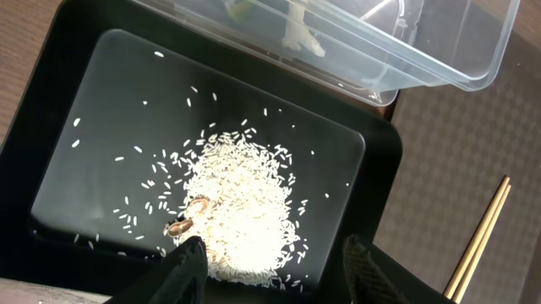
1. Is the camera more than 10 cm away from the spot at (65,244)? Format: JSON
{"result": true}
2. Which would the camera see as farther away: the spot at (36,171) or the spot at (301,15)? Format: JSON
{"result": "spot at (36,171)"}
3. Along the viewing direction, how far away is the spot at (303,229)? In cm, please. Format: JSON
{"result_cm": 25.8}
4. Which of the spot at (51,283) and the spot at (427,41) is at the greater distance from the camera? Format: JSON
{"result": "spot at (427,41)"}
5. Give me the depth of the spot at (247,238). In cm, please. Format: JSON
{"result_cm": 23.9}
